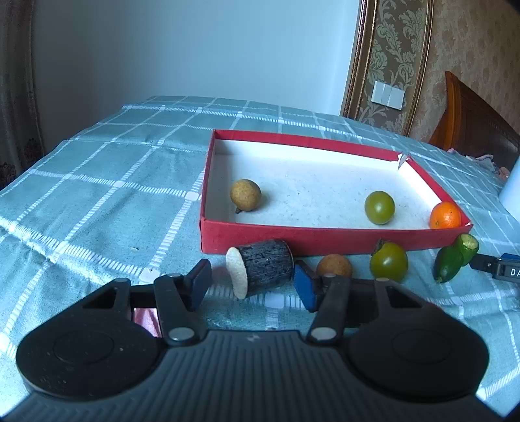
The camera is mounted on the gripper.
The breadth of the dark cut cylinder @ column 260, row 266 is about 4 cm.
